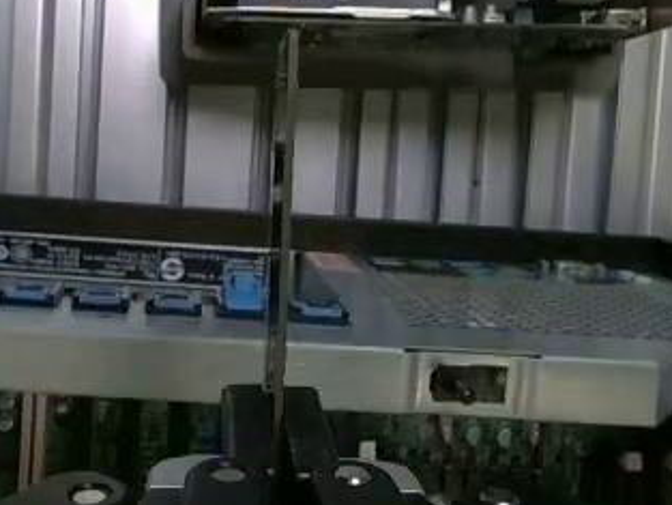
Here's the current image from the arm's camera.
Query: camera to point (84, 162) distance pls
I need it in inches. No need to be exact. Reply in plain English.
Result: Point (84, 162) has a depth from the camera of 14 inches.
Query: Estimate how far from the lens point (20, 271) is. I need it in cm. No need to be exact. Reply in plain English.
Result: The distance between the lens and point (20, 271) is 35 centimeters.
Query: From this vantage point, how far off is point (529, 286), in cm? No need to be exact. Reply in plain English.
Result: Point (529, 286) has a depth from the camera of 33 centimeters.
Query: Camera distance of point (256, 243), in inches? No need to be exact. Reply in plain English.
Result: The range from the camera to point (256, 243) is 14 inches.
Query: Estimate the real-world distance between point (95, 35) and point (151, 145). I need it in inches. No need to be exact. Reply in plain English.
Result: Measured in 3D, the distance from point (95, 35) to point (151, 145) is 2 inches.
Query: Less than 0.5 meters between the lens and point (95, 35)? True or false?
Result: True
